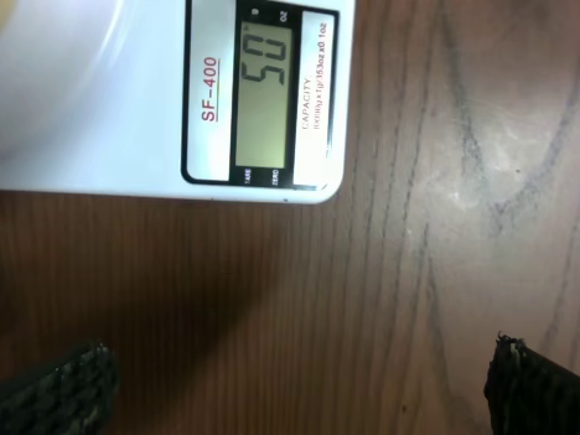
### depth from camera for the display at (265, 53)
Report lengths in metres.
0.148 metres

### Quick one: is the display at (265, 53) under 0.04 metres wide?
yep

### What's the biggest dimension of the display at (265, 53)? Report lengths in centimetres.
5.1 centimetres

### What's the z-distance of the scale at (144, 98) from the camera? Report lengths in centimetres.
14.0 centimetres

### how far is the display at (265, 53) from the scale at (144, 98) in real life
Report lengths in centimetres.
4.7 centimetres

